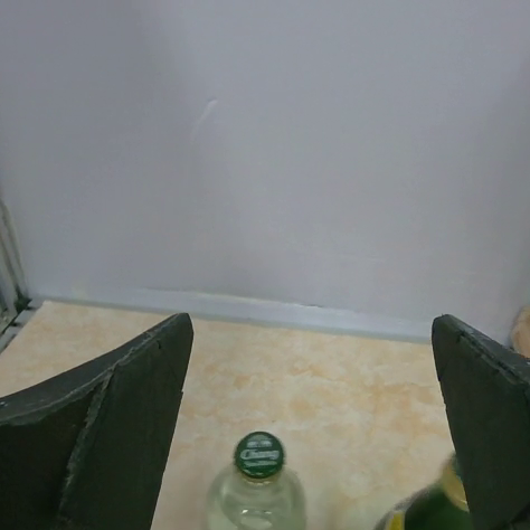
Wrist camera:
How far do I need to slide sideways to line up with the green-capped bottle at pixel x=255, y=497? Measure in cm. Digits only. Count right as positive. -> -2.9
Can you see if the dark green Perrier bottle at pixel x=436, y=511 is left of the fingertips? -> Nope
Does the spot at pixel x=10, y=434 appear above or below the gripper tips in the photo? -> Below
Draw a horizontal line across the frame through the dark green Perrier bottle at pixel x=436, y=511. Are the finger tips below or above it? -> Above
